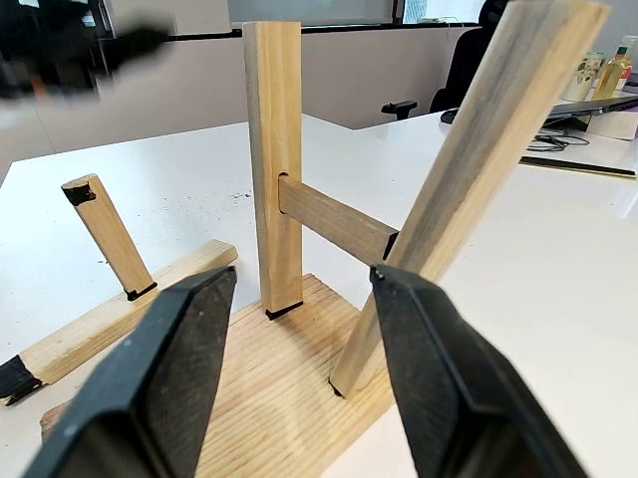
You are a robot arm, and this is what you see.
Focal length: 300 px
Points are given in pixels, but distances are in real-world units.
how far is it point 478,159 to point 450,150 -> 0.4 inches
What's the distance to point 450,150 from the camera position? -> 4.1 inches
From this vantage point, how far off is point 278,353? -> 9.3 inches
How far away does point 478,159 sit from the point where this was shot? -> 3.9 inches
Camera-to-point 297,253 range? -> 9.7 inches
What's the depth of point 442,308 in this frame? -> 2.7 inches
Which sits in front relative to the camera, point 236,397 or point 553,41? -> point 553,41
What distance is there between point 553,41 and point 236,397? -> 9.0 inches
